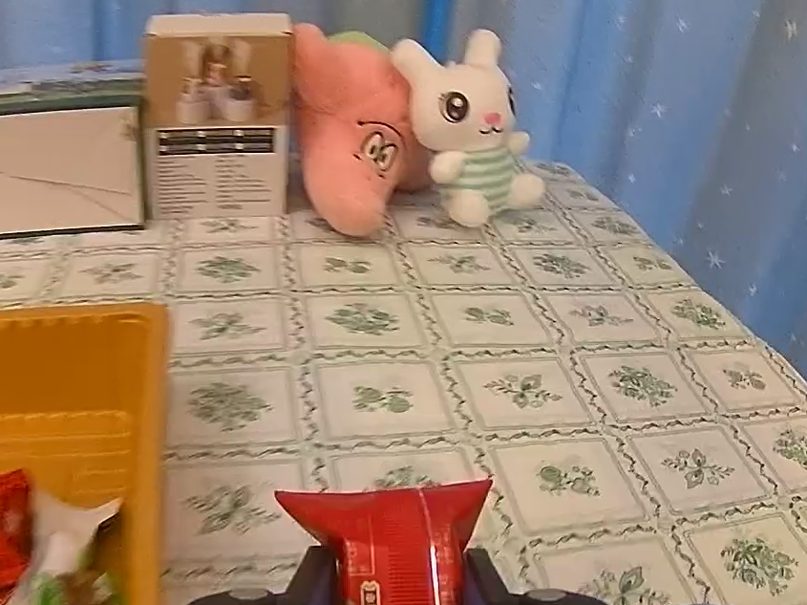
Q: width of the pink plush at pixel x=358, y=141?
A: 11.0 cm.
Q: What's the camera depth reading for the small product box at pixel x=215, y=73?
A: 57.4 cm.
Q: Of the red snack at pixel x=2, y=500 and the pink plush at pixel x=358, y=141, which is a longer way from the camera?
A: The pink plush.
